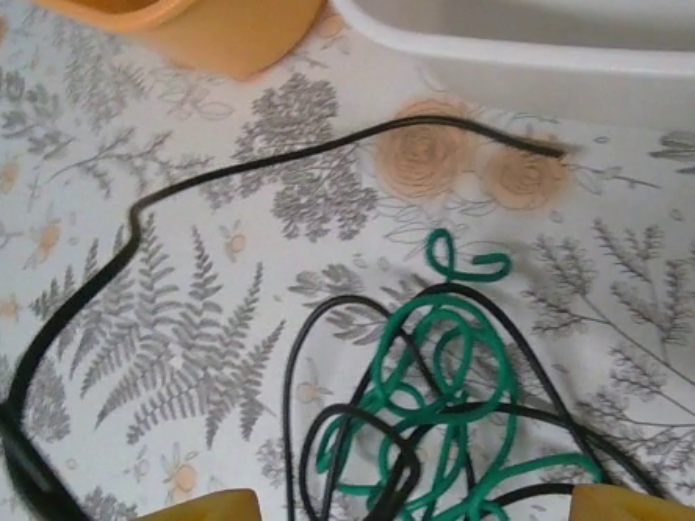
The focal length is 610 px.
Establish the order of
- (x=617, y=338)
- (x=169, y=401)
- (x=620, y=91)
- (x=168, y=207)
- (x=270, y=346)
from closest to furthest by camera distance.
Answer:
(x=620, y=91) → (x=617, y=338) → (x=270, y=346) → (x=169, y=401) → (x=168, y=207)

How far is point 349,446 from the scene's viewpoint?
217 mm

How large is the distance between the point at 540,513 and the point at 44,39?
367mm

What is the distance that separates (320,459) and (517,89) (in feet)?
0.477

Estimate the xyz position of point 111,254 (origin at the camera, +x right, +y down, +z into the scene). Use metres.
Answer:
(-0.113, -0.003, 0.307)

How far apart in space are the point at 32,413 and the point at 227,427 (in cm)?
12.2

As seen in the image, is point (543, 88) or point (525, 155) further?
point (525, 155)

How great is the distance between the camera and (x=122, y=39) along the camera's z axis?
33.9 centimetres

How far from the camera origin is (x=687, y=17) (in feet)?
0.626

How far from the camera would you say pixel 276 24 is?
0.253 m

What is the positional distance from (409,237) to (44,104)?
0.246 m

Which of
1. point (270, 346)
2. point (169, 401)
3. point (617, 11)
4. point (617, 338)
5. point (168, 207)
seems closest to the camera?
point (617, 338)

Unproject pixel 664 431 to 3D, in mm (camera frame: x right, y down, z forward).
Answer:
(94, 51, 171)

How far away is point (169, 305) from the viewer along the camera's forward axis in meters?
0.280

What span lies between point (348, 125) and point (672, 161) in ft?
0.408

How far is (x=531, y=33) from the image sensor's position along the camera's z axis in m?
0.218

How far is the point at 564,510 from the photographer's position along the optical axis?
0.180m

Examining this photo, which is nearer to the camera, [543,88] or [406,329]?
[543,88]

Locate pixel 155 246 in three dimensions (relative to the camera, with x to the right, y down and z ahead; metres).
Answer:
(-0.088, -0.006, 0.293)

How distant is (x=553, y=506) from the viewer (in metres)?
0.182

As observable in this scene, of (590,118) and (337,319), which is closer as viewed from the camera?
(590,118)

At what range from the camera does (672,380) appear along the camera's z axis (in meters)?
0.173

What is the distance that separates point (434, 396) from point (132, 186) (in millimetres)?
190
